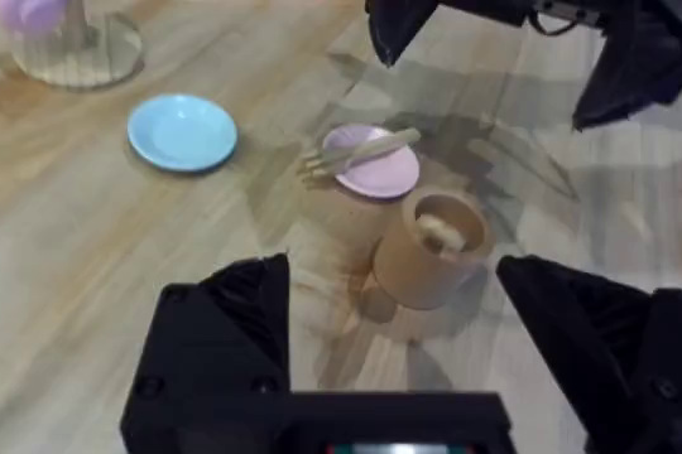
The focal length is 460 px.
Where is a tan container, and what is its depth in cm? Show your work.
Pixel: (422, 271)
Edges: (385, 292), (473, 199)
Size in pixels = √((473 - 385)² + (292 - 199)²) = 128 px
Actual size ≈ 8.1 cm
Distance from the camera = focal length × actual size / size in pixels = 460 × 8.1 / 128 = 29.1 cm
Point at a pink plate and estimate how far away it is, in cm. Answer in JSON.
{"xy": [383, 178], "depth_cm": 36.3}
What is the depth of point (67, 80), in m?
0.36
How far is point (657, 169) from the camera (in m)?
0.45
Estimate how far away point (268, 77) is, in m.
0.42
